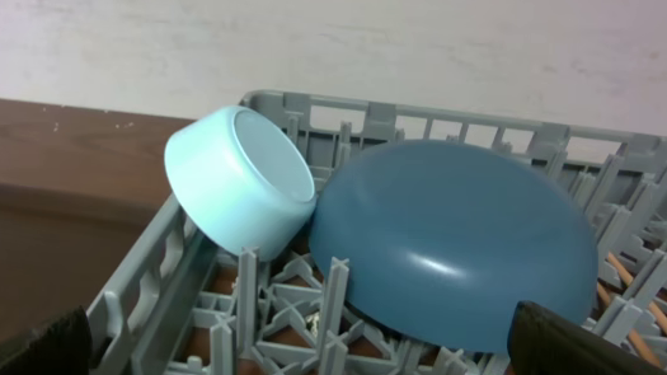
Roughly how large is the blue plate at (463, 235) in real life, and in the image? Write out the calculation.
True size ≈ 17.8 cm
Edge pixels: (315, 210), (596, 280)
Size in pixels = sqrt((596 - 315)^2 + (280 - 210)^2) = 290 px
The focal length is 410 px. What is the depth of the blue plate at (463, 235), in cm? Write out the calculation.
Depth = focal length * true size / size in pixels = 410 * 17.8 / 290 = 25.2 cm
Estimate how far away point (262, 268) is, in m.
0.30
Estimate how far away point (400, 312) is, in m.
0.23
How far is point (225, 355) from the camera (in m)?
0.19
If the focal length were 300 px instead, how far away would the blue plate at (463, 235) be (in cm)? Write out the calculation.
Depth = focal length * true size / size in pixels = 300 * 17.8 / 290 = 18.4 cm
